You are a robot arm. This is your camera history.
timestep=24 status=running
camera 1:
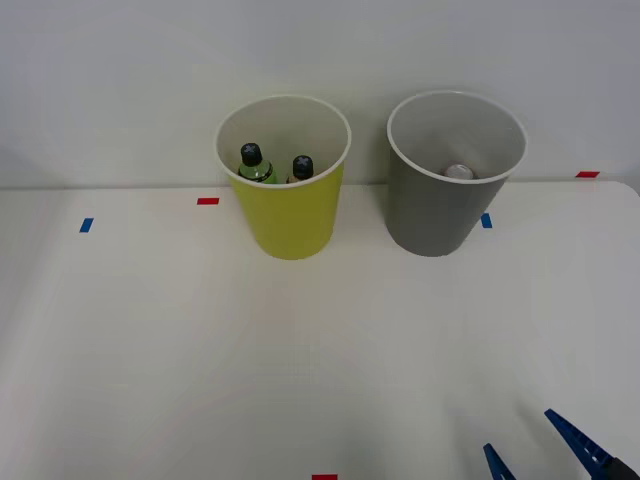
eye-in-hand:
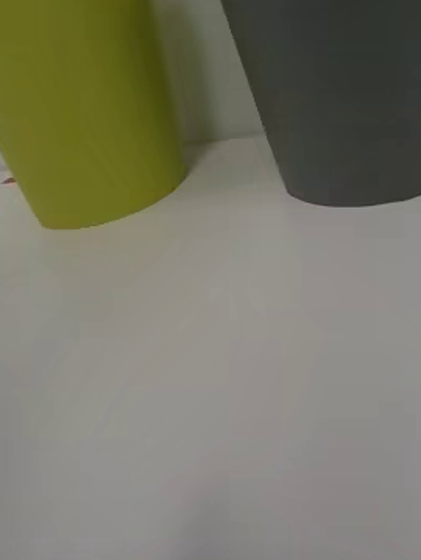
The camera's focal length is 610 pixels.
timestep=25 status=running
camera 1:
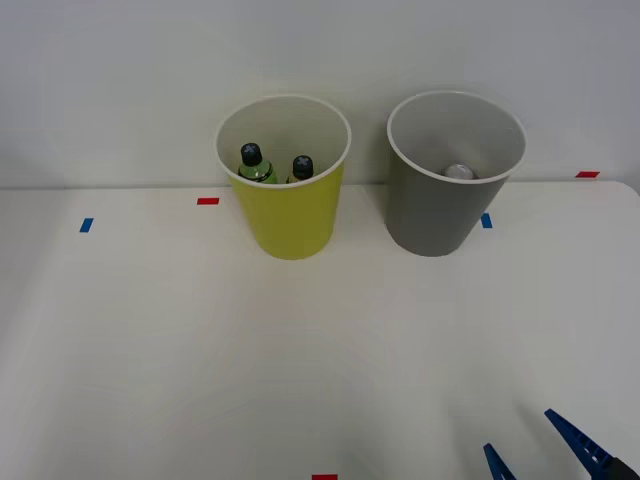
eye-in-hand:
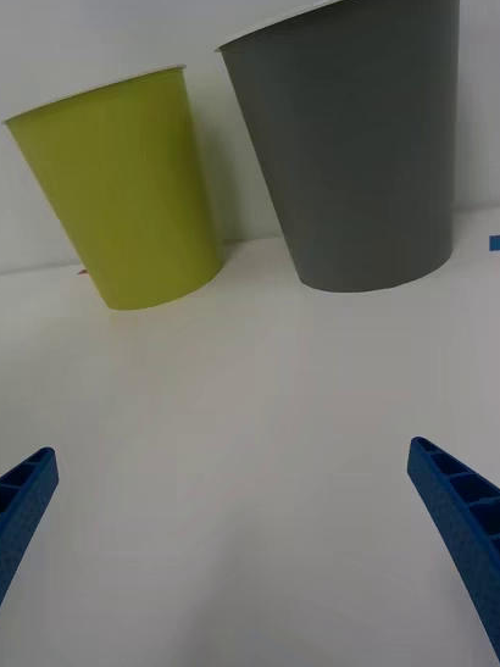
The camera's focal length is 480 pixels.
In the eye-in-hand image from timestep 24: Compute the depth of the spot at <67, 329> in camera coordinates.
406mm
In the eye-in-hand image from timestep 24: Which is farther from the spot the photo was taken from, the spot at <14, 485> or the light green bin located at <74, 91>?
the light green bin located at <74, 91>
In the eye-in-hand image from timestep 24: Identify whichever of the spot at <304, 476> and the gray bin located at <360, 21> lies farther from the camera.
the gray bin located at <360, 21>
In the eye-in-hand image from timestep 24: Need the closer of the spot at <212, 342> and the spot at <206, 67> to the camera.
the spot at <212, 342>
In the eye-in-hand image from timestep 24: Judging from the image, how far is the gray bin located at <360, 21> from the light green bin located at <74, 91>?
230mm
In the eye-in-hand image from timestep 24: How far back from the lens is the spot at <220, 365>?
331mm
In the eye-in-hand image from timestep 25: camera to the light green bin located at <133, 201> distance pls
479mm
